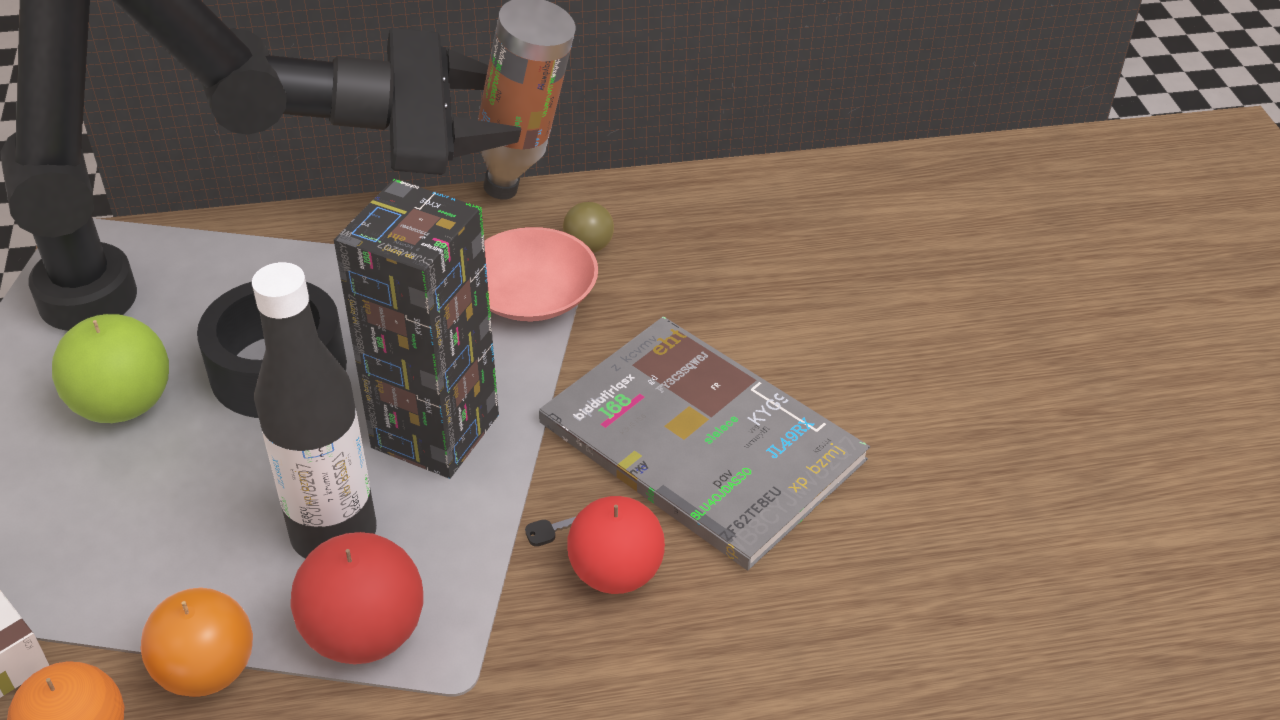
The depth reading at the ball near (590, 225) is 119.3 centimetres.
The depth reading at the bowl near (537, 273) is 119.5 centimetres.
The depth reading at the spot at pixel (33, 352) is 112.9 centimetres.
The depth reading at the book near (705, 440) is 105.3 centimetres.
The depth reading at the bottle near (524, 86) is 115.5 centimetres.
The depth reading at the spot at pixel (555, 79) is 116.2 centimetres.
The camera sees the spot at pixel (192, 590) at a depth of 90.3 centimetres.
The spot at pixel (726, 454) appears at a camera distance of 104.3 centimetres.
